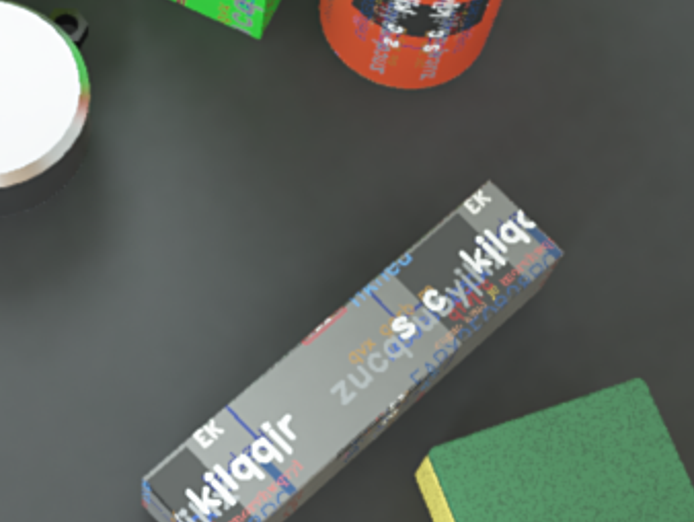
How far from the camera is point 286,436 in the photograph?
0.571 metres

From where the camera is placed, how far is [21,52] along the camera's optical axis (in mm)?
625

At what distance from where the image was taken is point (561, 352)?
642mm

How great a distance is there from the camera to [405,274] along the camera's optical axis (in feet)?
1.978

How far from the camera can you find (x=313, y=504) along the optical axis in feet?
1.981

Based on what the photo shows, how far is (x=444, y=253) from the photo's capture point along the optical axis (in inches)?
23.96

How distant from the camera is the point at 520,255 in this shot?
612 mm

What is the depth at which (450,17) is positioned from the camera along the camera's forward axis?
0.627 meters

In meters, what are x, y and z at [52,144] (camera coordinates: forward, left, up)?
(0.611, 0.115, 0.045)
